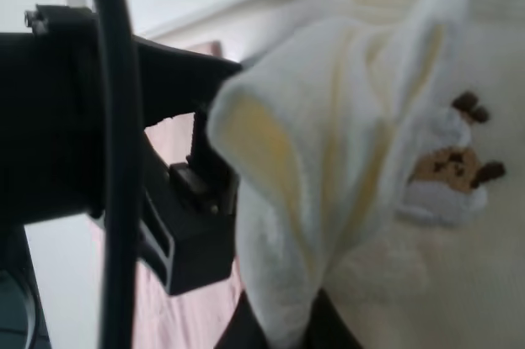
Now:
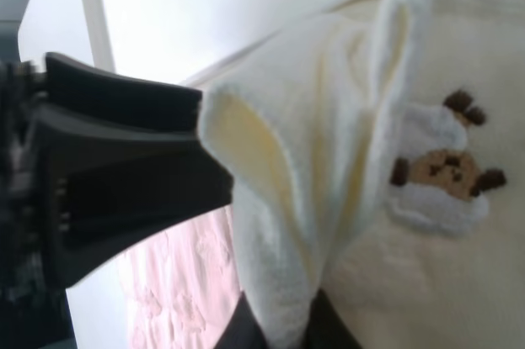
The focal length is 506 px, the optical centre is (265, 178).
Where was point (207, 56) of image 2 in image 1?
[195, 1]
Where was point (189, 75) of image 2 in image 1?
[173, 19]
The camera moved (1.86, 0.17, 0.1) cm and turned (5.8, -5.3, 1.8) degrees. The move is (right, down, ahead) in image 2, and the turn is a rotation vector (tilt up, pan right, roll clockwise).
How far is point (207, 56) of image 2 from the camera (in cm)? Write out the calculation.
Same point in image 1: (195, 1)
Lens distortion: small
Without the rotation = (195, 1) rotated by (-5.8, 5.3, -1.8) degrees = (239, 59)
Disparity in x = 239 - 207 = 32 px
Pixels from centre = 239 - 265 = -26 px
Depth = (focal length × move right - pixels from centre × move ahead) / disparity = (506 × 1.86 - (-26) × 0.1) / 32 = (941.16 - (-2.6)) / 32 = 943.76 / 32 = 29.5 cm
